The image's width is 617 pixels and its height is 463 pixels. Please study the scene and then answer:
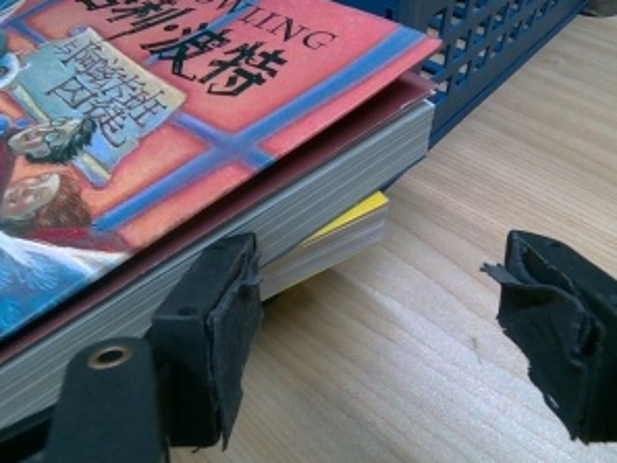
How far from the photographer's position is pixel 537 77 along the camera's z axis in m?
0.252

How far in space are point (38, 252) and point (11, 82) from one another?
75 mm

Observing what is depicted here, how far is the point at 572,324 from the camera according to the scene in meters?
0.070

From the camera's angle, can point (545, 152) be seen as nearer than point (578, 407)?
No

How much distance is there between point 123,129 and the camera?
4.57 inches

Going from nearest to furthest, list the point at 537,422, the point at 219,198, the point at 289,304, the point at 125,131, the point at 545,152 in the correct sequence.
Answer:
the point at 219,198 → the point at 125,131 → the point at 537,422 → the point at 289,304 → the point at 545,152

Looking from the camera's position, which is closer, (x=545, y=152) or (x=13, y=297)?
(x=13, y=297)

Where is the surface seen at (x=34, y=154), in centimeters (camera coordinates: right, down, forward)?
(-6.6, -1.9, 11.5)

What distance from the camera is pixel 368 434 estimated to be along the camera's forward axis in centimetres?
13.8

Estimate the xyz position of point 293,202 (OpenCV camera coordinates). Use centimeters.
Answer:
(-0.3, -0.7, 11.0)

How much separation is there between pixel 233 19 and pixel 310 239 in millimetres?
78

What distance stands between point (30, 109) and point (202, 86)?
1.89 inches

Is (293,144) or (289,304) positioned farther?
(289,304)

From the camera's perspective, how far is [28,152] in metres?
0.115

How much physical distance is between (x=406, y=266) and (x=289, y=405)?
0.224 feet

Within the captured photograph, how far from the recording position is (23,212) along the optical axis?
0.331ft

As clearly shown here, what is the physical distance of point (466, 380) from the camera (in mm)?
146

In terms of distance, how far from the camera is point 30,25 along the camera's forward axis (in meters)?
0.161

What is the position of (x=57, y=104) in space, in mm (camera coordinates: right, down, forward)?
(-69, -35, 129)

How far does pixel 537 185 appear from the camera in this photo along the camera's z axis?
200 mm

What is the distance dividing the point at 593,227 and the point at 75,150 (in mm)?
191

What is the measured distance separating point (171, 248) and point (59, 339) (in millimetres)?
26

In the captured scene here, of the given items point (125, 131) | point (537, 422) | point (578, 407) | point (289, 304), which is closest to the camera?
point (578, 407)
